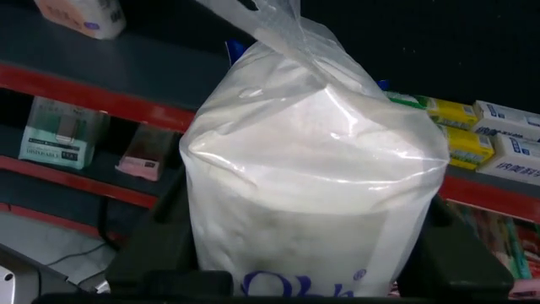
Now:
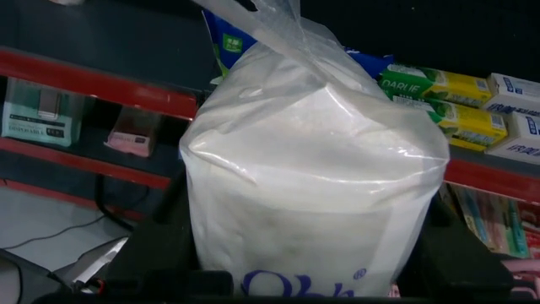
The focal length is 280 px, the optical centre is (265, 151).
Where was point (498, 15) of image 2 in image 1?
[479, 54]
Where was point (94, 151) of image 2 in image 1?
[105, 174]
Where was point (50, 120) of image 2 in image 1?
[66, 144]
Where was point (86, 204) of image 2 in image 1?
[87, 231]
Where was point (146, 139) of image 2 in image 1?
[155, 164]
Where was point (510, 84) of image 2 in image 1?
[493, 109]
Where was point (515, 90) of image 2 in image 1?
[498, 115]
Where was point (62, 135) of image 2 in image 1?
[75, 158]
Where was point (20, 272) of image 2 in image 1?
[40, 275]
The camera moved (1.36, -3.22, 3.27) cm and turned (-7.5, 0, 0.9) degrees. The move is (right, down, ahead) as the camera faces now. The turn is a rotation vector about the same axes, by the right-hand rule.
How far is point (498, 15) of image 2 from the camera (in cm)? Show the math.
Same point in image 1: (479, 54)
Lens distortion: small
With the camera's turn undone = (479, 54) rotated by (7.5, 0, -0.9) degrees = (489, 7)
Shift in x = 489 − 498 = -9 px, too small to triangulate
Depth ≈ 50.2 cm
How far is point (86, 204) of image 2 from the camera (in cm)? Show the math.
Same point in image 1: (87, 231)
Lens distortion: small
With the camera's turn undone = (87, 231) rotated by (7.5, 0, -0.9) degrees = (93, 195)
Shift in y = 195 − 204 = -9 px, too small to triangulate
Depth ≈ 122.1 cm
